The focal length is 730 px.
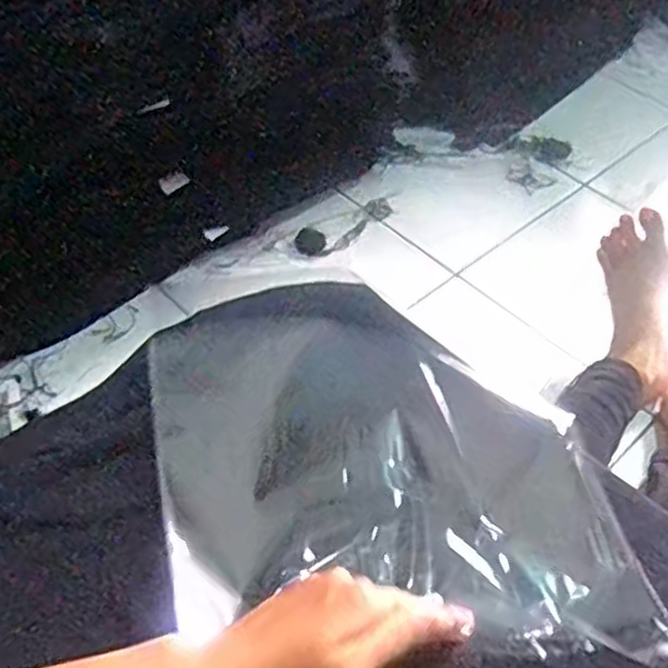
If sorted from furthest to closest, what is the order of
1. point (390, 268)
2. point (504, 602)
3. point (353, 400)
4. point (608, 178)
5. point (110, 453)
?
point (608, 178)
point (390, 268)
point (353, 400)
point (110, 453)
point (504, 602)

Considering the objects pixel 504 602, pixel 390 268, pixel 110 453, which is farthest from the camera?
pixel 390 268

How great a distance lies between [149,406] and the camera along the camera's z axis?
1.606ft

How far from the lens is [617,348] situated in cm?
79.7

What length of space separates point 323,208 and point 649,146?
0.569 m

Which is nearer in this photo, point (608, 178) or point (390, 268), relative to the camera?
point (390, 268)

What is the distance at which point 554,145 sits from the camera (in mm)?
1162

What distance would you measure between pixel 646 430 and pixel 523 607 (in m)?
0.465

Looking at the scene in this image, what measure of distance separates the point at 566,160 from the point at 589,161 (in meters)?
0.038

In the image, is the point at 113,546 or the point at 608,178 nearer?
the point at 113,546

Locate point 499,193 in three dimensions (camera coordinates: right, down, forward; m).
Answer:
(0.246, -0.210, 1.084)

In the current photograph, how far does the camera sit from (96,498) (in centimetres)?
45.0

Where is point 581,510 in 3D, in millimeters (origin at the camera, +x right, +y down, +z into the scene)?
(157, 112, 461)

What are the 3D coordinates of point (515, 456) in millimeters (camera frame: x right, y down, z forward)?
(121, 81, 485)

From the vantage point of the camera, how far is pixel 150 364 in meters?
0.511

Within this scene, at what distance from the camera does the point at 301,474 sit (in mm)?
482

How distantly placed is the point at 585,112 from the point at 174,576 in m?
1.095

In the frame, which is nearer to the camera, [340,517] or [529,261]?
[340,517]

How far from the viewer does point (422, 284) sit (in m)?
0.953

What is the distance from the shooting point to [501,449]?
1.602 feet

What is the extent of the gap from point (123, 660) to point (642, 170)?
3.455 feet

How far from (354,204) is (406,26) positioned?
249mm

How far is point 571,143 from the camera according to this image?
46.04 inches
